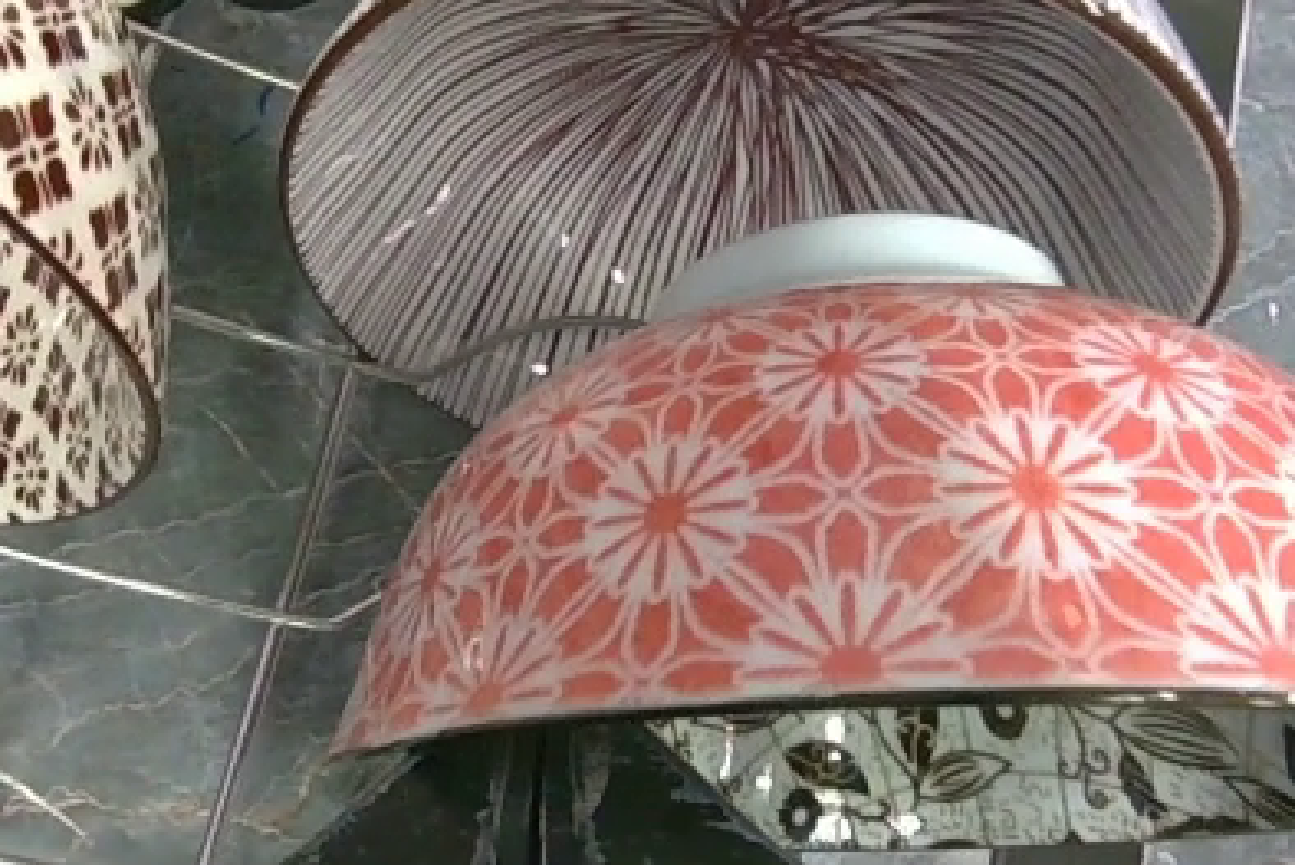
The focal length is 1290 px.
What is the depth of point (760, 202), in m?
0.20
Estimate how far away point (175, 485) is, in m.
0.22
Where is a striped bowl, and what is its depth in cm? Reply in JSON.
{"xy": [718, 21], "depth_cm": 17.7}
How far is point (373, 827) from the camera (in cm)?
8.0
